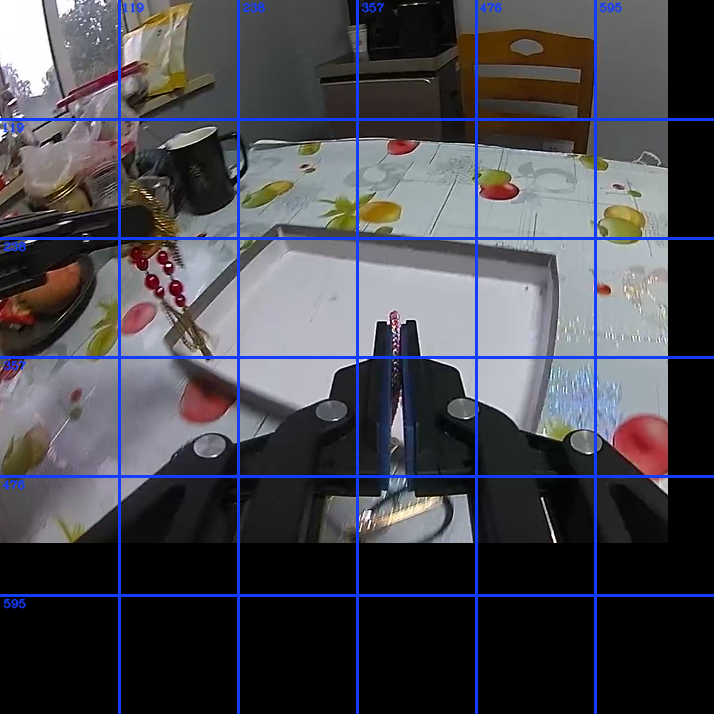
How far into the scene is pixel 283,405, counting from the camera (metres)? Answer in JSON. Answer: {"estimate_m": 0.244}
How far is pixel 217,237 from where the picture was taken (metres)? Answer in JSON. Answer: {"estimate_m": 0.515}
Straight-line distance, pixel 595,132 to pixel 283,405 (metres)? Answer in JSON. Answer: {"estimate_m": 1.395}
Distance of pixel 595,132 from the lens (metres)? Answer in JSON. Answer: {"estimate_m": 1.085}
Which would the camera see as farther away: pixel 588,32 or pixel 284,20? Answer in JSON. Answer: {"estimate": "pixel 284,20"}
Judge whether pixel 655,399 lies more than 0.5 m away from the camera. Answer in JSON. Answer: {"estimate": false}
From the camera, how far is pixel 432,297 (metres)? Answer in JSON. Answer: {"estimate_m": 0.335}
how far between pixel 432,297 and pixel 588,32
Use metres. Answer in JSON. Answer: {"estimate_m": 1.219}
